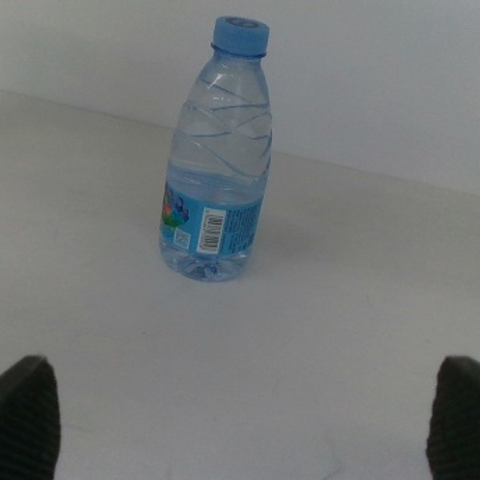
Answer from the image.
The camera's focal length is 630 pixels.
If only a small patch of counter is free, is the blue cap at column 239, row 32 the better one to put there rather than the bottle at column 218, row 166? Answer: yes
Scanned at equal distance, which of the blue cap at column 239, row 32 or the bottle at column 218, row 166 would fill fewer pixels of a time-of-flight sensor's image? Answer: the blue cap
